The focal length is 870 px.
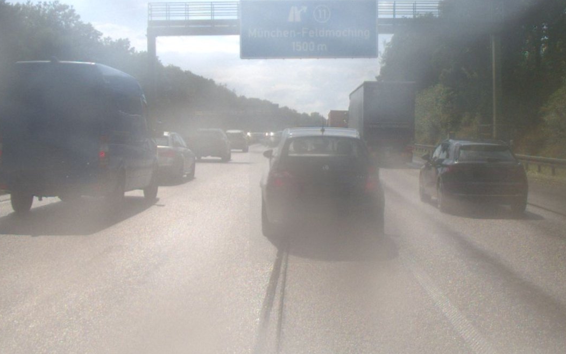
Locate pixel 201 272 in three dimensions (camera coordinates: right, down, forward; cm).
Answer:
(-89, 100, 970)

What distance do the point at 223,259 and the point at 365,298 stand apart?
10.1 ft

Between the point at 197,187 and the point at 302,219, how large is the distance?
40.9 ft

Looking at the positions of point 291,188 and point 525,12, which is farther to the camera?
point 525,12

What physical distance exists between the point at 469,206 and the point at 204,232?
577cm

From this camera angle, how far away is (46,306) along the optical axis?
770 cm

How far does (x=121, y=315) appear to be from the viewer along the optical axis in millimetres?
7244

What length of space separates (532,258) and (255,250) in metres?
3.59

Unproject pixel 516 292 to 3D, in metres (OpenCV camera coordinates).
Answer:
(2.24, 1.06, 8.27)

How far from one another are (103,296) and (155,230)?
5.29 metres

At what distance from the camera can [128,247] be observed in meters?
11.8

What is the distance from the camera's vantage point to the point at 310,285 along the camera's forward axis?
8894 mm

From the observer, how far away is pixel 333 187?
11.6 m

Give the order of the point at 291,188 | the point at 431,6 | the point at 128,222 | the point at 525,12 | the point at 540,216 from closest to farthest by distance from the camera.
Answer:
1. the point at 291,188
2. the point at 128,222
3. the point at 540,216
4. the point at 431,6
5. the point at 525,12

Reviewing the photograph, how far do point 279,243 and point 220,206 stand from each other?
6237 mm

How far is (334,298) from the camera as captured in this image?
8099mm

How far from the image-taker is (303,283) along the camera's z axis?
8.93 metres

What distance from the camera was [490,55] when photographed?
5102 cm

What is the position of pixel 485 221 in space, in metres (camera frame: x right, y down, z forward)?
(3.60, 0.75, 15.39)

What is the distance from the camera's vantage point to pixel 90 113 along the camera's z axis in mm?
15228

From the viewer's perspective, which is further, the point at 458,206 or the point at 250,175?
the point at 458,206

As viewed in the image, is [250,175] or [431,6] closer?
[250,175]

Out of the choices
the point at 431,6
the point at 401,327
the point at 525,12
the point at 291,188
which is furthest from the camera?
the point at 525,12
